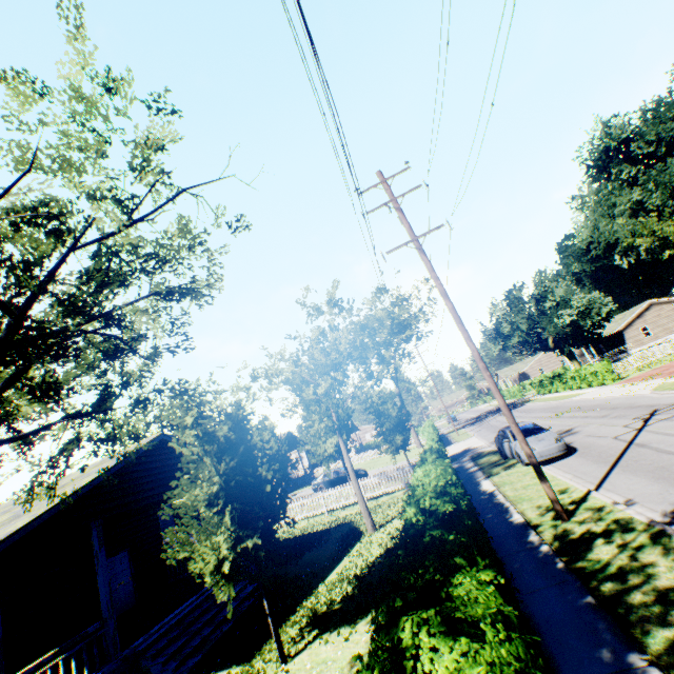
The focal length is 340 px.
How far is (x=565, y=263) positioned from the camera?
74375mm

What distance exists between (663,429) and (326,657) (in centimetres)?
1423

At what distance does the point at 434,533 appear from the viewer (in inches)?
218

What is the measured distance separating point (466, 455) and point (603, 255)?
59.1 m

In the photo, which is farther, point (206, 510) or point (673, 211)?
point (673, 211)

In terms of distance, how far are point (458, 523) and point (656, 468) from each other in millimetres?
8425

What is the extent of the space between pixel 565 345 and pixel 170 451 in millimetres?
40233

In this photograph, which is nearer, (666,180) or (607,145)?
(666,180)

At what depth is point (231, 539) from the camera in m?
7.49

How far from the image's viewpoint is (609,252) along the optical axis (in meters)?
60.0

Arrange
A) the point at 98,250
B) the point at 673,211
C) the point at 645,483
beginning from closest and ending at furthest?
1. the point at 98,250
2. the point at 645,483
3. the point at 673,211

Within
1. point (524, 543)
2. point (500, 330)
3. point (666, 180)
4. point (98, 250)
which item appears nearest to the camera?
point (98, 250)

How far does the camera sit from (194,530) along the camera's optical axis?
7.93 metres

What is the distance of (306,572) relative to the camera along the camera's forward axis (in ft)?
42.6

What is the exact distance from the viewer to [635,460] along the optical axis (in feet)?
35.7

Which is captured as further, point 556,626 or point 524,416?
point 524,416

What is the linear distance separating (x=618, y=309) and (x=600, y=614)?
87.3 m

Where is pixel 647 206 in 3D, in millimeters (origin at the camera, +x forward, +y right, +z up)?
(57469, 52889, 22179)

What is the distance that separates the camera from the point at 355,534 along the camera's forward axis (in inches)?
614

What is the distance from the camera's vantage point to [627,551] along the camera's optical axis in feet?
21.0

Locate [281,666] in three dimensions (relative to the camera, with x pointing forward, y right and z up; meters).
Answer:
(7.44, -1.22, -7.26)

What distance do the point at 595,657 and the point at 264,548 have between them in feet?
19.1

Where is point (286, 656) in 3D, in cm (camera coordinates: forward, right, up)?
(769, -114, -729)
